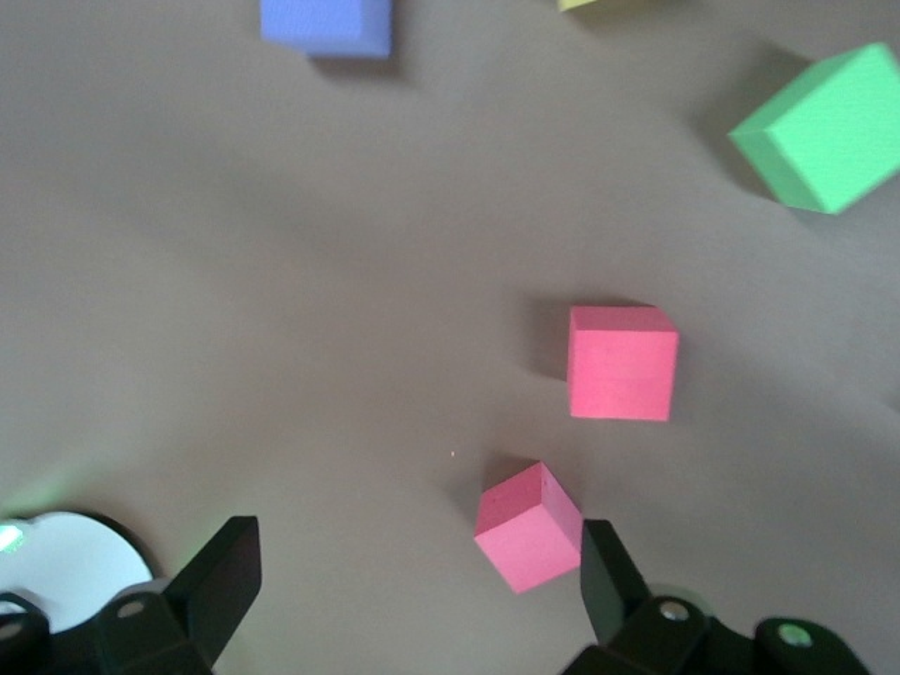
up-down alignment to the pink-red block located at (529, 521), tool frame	down: 84 mm
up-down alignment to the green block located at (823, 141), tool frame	up: 158 mm
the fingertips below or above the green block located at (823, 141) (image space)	below
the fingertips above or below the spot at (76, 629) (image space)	above
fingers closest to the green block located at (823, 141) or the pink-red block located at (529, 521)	pink-red block
